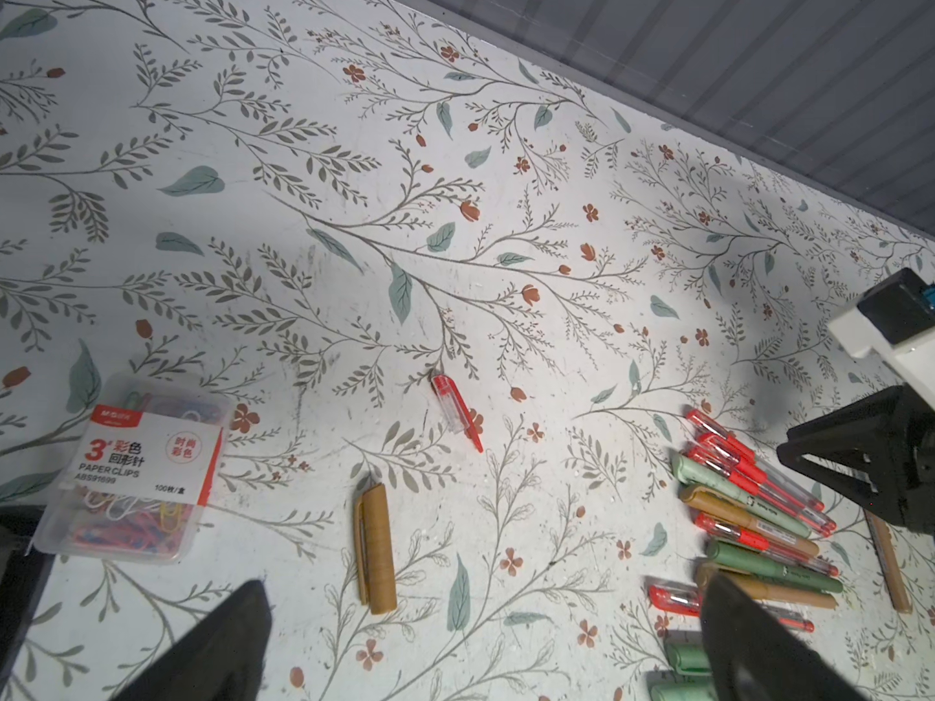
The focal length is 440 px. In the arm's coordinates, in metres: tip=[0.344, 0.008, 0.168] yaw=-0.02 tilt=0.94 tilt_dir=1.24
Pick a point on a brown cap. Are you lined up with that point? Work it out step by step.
Brown cap: pixel (378, 551)
Where the gripper would land if lowered vertically: (372, 574)
Error right in the image ≈ 0.003 m
Error up in the image ≈ 0.010 m
Image right, in the arm's axes = (cos(yaw), sin(yaw)) = (cos(-0.02), sin(-0.02)) = (1.000, -0.020)
Image up, in the arm's axes = (-sin(yaw), cos(yaw)) = (0.020, 1.000)
Move = error right · image right + error up · image up = 0.003 · (1.000, -0.020) + 0.010 · (0.020, 1.000) = (0.003, 0.010) m
Goal = tip + move = (0.344, 0.008) + (0.003, 0.010) = (0.347, 0.018) m
Length of the move = √(0.003² + 0.010²) = 0.010 m
Lined up (within 0.02 m)? 0.010 < 0.02, so yes
